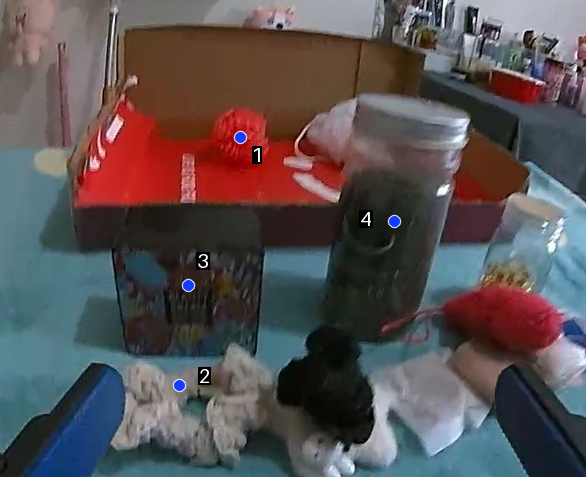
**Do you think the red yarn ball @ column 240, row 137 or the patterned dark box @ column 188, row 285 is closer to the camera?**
the patterned dark box

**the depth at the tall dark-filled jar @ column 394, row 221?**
8.2 inches

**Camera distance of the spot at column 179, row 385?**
7.1 inches

